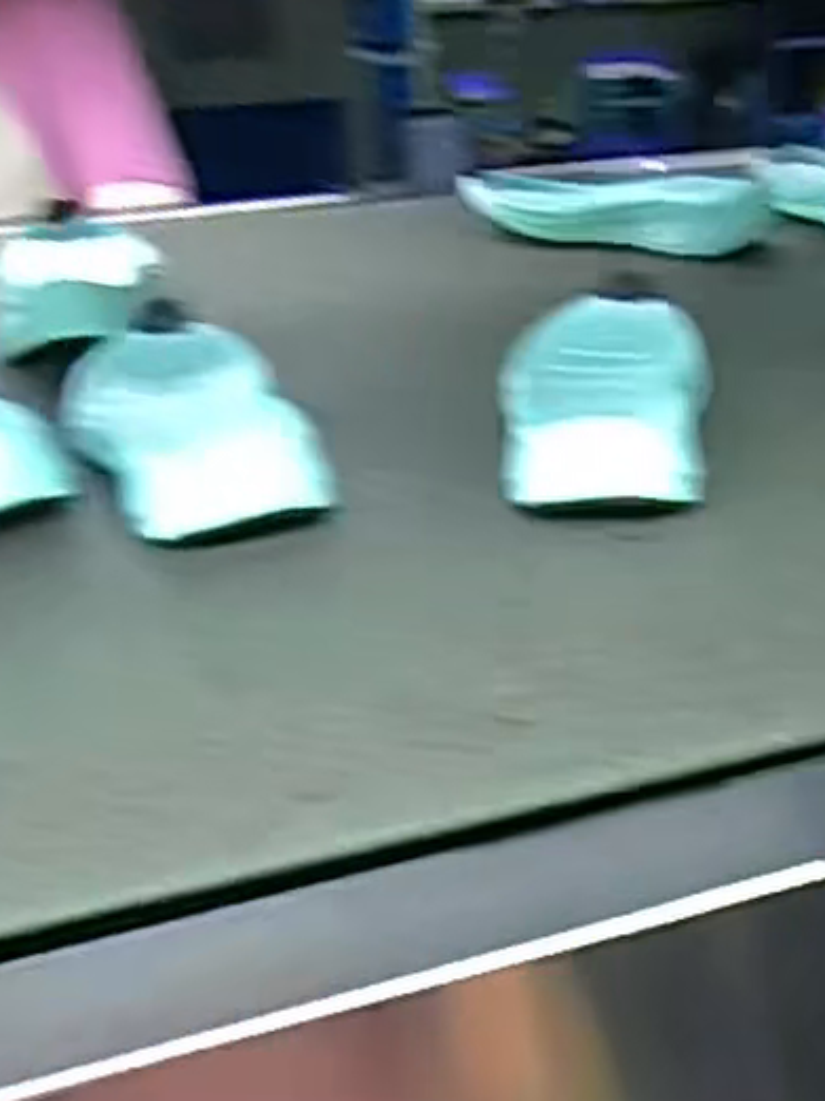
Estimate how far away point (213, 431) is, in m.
0.566
